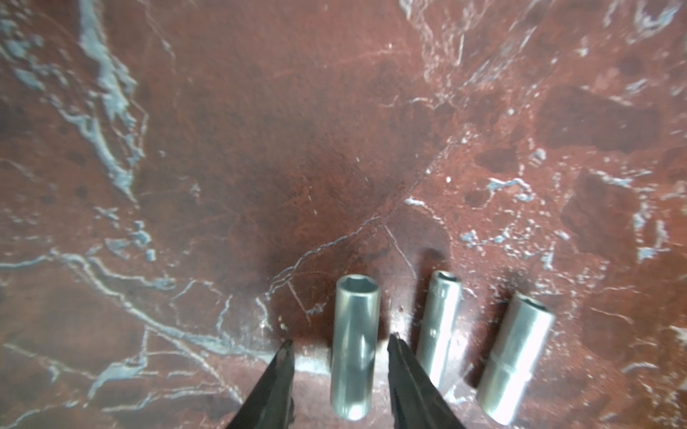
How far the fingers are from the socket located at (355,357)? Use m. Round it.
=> The socket located at (355,357) is 0.01 m away.
